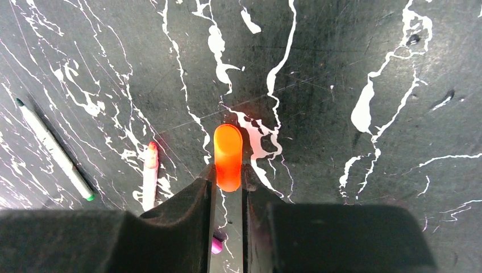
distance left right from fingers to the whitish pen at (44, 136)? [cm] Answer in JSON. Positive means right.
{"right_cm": -17.2}
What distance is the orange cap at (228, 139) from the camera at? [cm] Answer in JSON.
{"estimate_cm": 13.6}
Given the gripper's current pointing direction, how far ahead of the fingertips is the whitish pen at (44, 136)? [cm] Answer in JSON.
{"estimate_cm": 6.6}
